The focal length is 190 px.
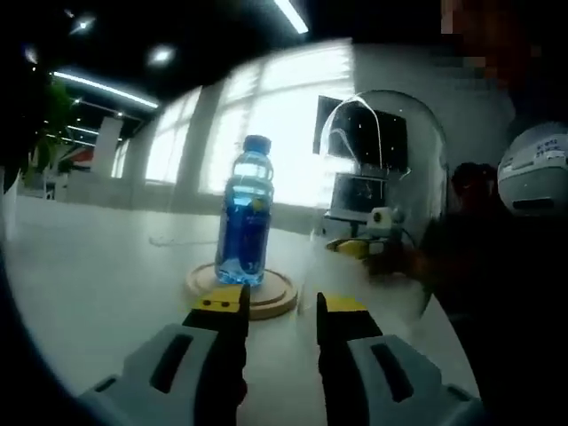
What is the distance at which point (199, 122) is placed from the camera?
6.947ft

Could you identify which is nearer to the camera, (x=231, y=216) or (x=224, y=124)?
(x=231, y=216)

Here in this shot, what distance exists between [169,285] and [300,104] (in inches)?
66.74

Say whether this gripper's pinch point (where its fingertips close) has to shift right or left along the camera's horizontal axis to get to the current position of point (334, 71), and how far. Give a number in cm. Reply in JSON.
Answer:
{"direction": "right", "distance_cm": 42.7}

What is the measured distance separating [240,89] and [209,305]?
236.1 cm

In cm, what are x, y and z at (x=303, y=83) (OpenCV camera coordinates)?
(13.6, -119.3, 151.8)

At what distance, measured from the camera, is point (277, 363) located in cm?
12.1

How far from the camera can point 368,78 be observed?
122.2 cm

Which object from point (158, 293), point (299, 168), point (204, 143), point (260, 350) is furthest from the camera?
point (204, 143)

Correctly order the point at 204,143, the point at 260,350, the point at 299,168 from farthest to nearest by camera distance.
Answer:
the point at 204,143
the point at 299,168
the point at 260,350

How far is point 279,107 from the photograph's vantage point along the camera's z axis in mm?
1609

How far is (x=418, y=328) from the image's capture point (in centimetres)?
16.0

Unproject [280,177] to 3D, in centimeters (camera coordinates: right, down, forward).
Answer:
(-6.7, -26.0, 155.7)

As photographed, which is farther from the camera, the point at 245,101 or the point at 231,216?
the point at 245,101

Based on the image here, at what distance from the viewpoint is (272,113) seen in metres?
1.639

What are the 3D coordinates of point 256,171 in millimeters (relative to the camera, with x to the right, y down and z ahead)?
(-40, -45, 230)

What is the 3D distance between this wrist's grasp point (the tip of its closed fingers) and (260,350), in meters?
0.085

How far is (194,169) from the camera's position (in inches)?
81.08

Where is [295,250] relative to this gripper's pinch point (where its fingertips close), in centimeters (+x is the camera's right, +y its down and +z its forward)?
(2.6, 8.9, 48.3)

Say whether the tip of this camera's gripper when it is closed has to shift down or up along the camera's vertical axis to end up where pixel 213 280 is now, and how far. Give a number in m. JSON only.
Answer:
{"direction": "down", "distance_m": 0.052}

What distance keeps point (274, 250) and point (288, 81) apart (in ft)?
5.725

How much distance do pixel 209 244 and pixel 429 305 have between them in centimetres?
55.1

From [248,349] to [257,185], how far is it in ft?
0.603

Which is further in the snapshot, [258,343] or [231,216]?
[231,216]

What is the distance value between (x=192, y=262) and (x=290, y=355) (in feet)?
0.916

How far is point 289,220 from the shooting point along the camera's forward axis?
148.9 centimetres

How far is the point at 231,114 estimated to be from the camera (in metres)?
1.870
